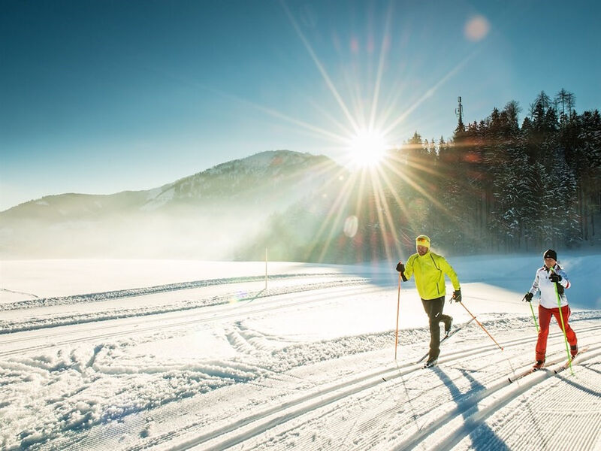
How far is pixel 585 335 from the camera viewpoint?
772cm

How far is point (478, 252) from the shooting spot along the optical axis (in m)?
37.7

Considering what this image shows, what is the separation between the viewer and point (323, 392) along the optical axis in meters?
4.47

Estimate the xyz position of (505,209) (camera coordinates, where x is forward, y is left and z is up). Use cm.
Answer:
(3459, -2189, 173)

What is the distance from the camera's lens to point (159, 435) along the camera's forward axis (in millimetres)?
3572

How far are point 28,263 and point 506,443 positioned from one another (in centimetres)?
2416

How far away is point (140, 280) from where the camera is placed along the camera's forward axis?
15898 mm

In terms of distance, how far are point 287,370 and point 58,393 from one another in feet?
10.8

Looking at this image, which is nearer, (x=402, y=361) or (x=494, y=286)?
(x=402, y=361)

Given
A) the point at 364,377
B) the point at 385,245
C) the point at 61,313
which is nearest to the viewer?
the point at 364,377

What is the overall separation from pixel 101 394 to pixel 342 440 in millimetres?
3407

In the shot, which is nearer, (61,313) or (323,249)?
(61,313)

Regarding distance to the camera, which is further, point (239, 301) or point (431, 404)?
point (239, 301)

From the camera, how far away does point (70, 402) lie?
4297 millimetres

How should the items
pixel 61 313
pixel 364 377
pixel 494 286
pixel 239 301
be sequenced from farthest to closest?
pixel 494 286
pixel 239 301
pixel 61 313
pixel 364 377

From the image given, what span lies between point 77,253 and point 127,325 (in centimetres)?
7714

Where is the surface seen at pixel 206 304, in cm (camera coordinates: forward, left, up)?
(1152, 336, -279)

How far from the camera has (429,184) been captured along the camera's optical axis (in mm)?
41188

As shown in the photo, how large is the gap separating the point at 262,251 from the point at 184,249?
92.6ft

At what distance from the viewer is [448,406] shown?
4.01 m

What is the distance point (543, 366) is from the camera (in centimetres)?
538

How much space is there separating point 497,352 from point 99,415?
21.7 feet

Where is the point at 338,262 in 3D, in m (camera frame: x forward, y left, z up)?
(39.97, -4.69, -4.59)
